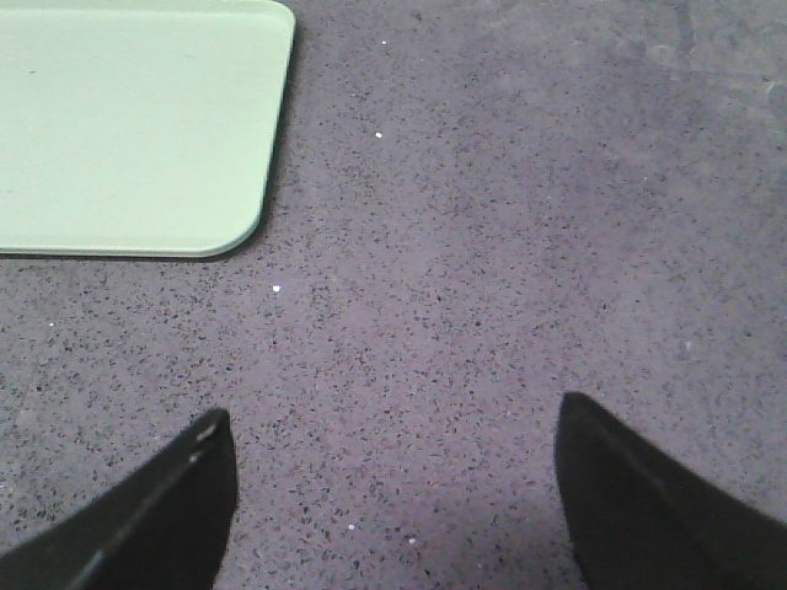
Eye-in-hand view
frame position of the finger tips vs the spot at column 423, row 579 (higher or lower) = higher
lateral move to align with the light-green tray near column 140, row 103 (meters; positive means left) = 0.186
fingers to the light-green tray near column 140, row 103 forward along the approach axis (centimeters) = 36.0
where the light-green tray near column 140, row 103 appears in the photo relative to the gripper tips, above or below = above
